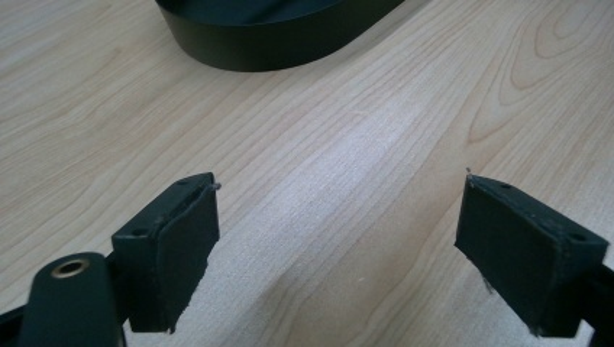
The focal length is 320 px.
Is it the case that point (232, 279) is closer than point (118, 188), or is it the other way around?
point (232, 279)

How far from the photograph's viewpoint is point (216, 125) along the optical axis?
0.562ft

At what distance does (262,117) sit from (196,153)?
0.040m

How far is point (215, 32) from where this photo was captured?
174mm

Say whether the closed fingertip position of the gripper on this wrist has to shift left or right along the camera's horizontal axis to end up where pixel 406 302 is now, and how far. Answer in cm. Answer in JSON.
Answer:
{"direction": "right", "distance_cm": 2.7}

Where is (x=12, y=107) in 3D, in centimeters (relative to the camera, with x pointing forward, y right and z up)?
(19.6, -18.5, 4.2)

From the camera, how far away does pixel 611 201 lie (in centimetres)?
12.6

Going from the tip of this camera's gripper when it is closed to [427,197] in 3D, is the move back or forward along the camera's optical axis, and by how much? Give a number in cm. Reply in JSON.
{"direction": "forward", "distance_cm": 2.2}

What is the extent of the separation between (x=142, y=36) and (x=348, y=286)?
220mm

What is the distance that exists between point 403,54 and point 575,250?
0.500ft

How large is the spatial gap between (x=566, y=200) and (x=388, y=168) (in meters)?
0.073

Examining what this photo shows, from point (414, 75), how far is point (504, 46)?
57 mm

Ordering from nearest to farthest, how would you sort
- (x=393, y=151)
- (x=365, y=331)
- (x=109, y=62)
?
(x=365, y=331)
(x=393, y=151)
(x=109, y=62)

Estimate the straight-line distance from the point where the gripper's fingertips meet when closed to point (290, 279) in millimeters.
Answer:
39

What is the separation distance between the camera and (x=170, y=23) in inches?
7.64

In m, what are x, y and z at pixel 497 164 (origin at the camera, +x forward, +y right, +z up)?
(0.141, 0.086, 0.004)

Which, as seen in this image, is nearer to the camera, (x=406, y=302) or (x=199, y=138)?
(x=406, y=302)

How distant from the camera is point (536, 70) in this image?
0.168 meters

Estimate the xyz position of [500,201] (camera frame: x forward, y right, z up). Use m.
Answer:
(0.077, 0.047, -0.007)

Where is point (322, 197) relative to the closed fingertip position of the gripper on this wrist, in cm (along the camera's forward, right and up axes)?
(2.8, -0.3, -0.3)

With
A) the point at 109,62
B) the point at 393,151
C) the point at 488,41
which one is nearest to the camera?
the point at 393,151

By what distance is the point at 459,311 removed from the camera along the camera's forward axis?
0.365 ft

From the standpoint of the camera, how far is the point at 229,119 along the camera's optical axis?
172 mm

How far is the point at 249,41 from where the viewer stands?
6.87 inches

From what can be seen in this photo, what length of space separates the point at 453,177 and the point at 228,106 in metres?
0.123

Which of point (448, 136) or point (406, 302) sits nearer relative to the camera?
point (406, 302)

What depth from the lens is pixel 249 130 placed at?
16.7 cm
